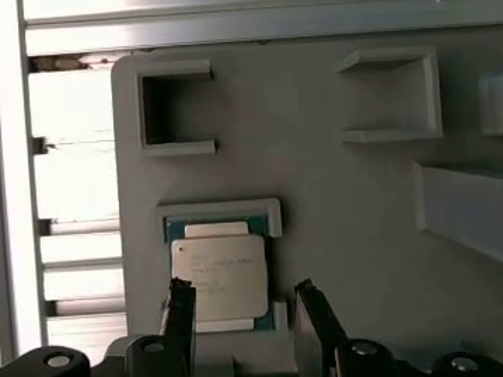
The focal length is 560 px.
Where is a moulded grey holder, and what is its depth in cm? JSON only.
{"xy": [398, 76], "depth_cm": 26.0}
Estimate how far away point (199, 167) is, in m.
0.265
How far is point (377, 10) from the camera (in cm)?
27.1
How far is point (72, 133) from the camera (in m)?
0.271
